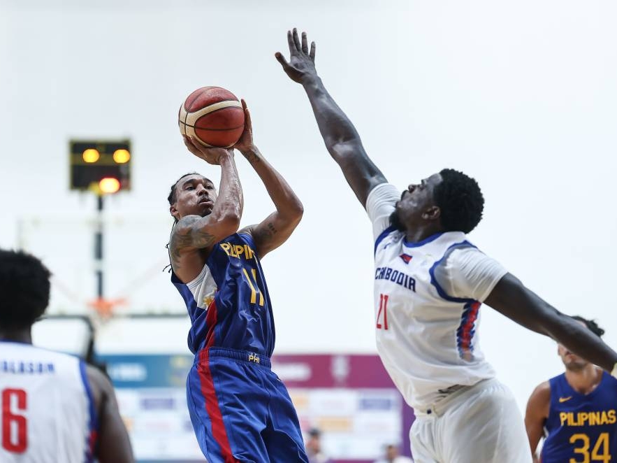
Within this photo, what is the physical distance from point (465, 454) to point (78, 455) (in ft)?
8.34

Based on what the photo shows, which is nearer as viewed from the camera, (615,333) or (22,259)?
(22,259)

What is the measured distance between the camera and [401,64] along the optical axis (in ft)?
97.0

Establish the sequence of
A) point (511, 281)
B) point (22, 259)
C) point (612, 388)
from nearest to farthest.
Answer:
point (22, 259)
point (511, 281)
point (612, 388)

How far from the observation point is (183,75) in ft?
98.3

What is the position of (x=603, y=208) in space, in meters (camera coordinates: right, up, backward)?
(4.06, 0.31, -28.32)

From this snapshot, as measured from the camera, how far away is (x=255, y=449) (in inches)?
362

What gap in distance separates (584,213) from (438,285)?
1980 cm

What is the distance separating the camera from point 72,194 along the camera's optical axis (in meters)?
30.3

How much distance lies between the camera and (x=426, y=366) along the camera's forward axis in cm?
903

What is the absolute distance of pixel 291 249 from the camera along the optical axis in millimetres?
29459

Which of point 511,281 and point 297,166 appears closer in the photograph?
point 511,281

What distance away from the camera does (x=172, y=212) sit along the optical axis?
428 inches

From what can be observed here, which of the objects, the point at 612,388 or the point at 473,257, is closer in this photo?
the point at 473,257

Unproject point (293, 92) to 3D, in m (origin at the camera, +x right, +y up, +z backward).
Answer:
(-0.21, 2.01, -29.76)

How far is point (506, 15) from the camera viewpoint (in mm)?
29369

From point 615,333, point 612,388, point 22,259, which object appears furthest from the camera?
point 615,333

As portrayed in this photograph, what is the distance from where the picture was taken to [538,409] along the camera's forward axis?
13.4 m

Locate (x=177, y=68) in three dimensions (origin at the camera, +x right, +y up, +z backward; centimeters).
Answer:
(-192, 239, -3006)

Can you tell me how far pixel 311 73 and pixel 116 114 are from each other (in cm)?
1882

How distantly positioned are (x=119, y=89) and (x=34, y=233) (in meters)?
2.56

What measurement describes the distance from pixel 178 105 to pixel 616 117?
6336mm

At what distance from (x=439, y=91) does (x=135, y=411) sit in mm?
6236
